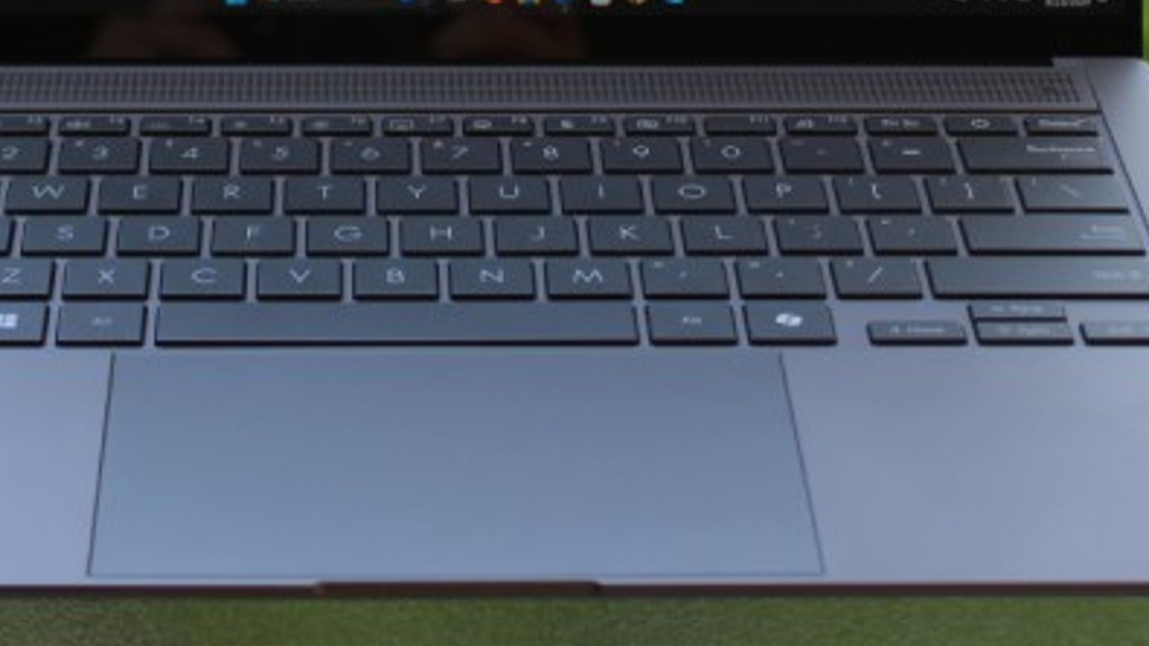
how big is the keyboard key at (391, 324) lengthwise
around 95 mm
